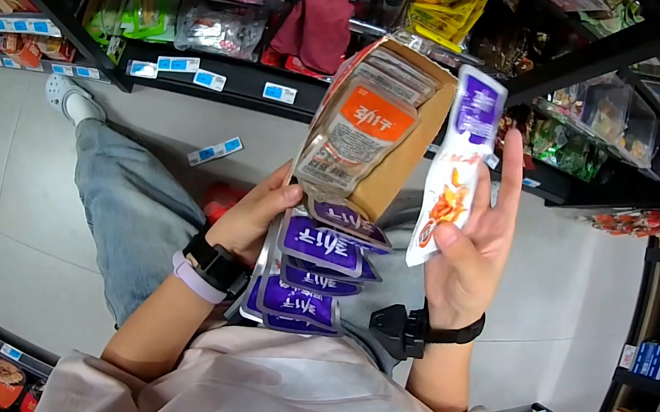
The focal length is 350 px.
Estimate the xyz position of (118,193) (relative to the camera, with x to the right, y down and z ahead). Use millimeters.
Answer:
(-324, -16, 460)

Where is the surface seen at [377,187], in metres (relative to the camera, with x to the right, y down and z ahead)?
(0.048, -0.019, 0.347)

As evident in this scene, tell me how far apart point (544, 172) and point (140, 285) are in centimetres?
120.0

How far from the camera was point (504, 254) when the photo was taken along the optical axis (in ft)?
0.807

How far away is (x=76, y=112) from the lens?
733 mm

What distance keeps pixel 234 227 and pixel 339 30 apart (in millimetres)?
338

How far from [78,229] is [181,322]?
2.480 feet

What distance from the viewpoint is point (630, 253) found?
1.616 meters

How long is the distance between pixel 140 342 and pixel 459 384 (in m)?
0.324

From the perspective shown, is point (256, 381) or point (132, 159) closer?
point (256, 381)

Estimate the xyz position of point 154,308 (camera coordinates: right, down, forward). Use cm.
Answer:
(-16.6, 10.1, 29.1)

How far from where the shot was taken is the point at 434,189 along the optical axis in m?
0.204

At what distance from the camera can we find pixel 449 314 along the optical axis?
0.271 metres

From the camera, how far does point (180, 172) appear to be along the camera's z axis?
910mm

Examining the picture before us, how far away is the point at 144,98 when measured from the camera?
2.924 ft

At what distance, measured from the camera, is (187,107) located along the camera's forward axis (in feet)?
3.067

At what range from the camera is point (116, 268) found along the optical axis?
412 millimetres

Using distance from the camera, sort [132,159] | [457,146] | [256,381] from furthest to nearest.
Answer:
1. [132,159]
2. [256,381]
3. [457,146]

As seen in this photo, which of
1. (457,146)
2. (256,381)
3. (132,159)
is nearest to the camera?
(457,146)

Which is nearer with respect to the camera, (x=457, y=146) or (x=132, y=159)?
(x=457, y=146)

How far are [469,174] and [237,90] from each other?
0.735 m

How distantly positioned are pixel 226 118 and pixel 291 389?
33.54 inches
